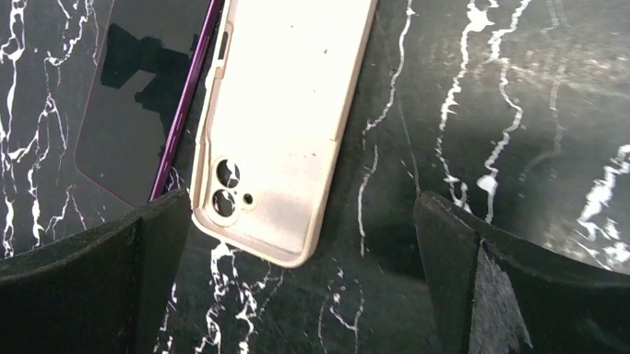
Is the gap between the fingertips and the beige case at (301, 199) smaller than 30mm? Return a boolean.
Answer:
False
